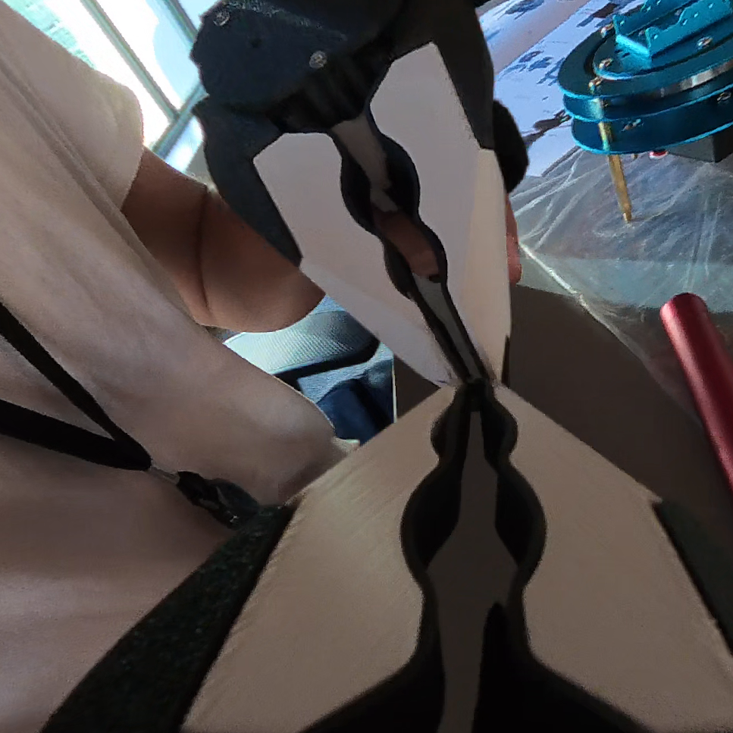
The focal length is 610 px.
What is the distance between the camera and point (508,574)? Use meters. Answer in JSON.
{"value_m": 0.213}
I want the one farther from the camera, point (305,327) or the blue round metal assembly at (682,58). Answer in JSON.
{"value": "point (305,327)"}
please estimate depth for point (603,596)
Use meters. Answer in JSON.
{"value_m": 0.071}
